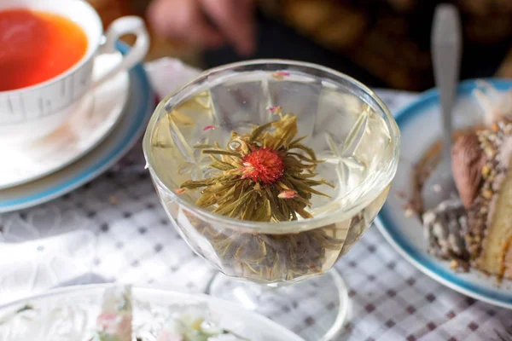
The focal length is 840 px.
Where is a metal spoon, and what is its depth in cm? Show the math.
Position in the image: (447, 98)
Edges: (435, 205), (449, 4)
Apparent size = √((449 − 435)² + (205 − 4)²) = 201 px
Real size ≈ 10.4 cm
Distance from the camera = focal length × real size / apparent size = 840 × 10.4 / 201 = 43.5 cm
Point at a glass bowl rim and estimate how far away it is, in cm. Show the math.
Position in the image: (276, 225)
Edges: (142, 148), (398, 156)
Apparent size = √((398 − 142)² + (156 − 148)²) = 256 px
Real size ≈ 9.4 cm
Distance from the camera = focal length × real size / apparent size = 840 × 9.4 / 256 = 30.8 cm
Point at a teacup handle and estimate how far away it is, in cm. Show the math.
Position in the image: (134, 50)
Edges: (96, 86), (139, 17)
Apparent size = √((139 − 96)² + (86 − 17)²) = 81 px
Real size ≈ 4.3 cm
Distance from the camera = focal length × real size / apparent size = 840 × 4.3 / 81 = 44.6 cm
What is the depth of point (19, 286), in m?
0.372
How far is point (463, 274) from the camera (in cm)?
36.1
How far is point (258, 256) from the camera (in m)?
0.324
